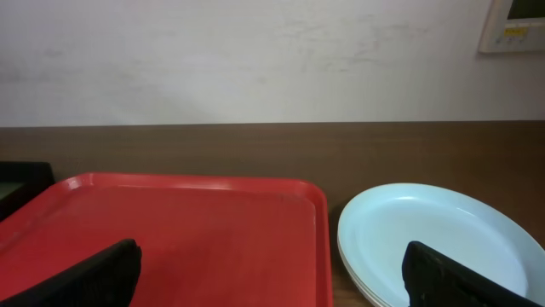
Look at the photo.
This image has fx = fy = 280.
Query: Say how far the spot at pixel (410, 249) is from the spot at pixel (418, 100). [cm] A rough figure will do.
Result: ~56 centimeters
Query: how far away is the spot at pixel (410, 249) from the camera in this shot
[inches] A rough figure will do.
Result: ~4 inches
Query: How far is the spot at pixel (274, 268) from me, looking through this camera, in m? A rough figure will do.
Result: ~0.29 meters
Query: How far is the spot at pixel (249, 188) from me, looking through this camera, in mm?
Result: ~404 millimeters
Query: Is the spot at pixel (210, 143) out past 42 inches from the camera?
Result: no
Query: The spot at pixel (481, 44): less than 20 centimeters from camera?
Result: no
